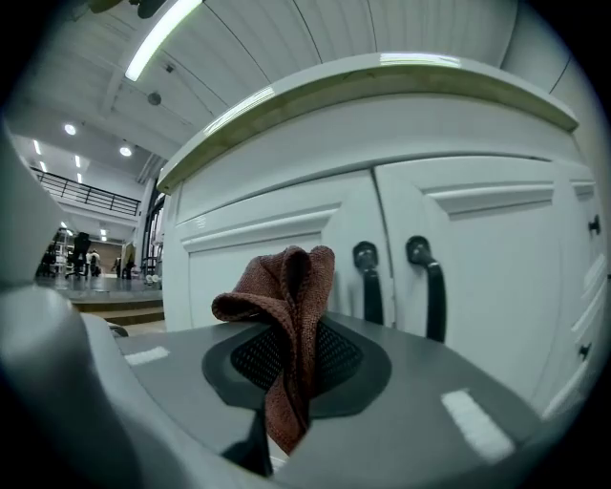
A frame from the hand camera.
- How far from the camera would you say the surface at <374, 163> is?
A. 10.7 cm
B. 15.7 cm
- A
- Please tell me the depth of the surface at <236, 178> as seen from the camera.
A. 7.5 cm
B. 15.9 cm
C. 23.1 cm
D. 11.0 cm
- B
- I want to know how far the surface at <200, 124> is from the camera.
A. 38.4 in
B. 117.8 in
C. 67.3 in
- C
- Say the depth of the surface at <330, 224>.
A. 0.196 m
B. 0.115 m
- B
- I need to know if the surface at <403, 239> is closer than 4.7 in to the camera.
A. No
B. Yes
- B
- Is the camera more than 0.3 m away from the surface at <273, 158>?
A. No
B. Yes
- A
